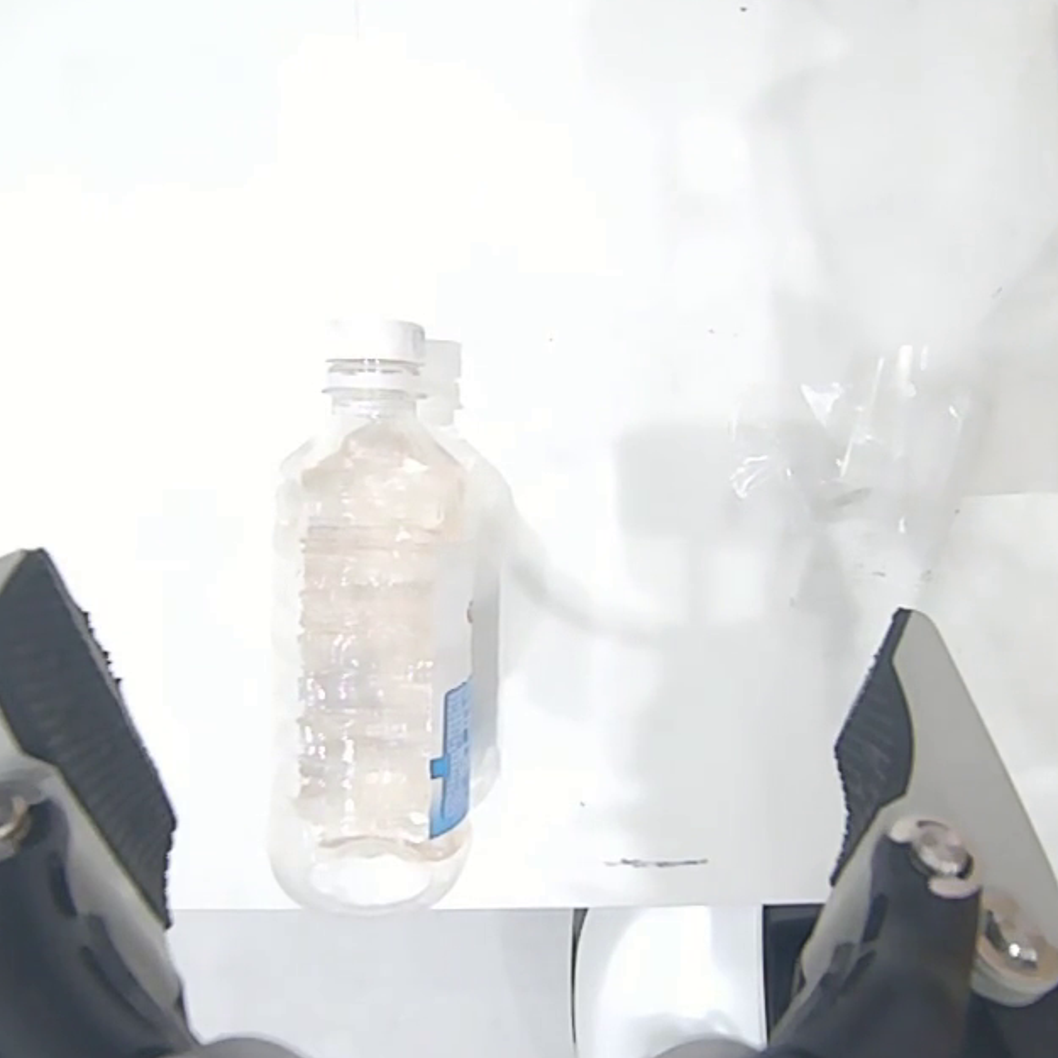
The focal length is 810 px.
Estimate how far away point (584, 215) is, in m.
0.261
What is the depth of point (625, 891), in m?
0.305
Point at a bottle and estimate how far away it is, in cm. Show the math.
Location: (368, 505)
Edges: (369, 910), (374, 322)
Apparent size = sqrt((374 - 369)**2 + (910 - 322)**2) = 588 px
Real size ~ 17.6 cm
Distance = focal length * real size / apparent size = 810 * 17.6 / 588 = 24.2 cm
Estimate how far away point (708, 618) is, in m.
0.282
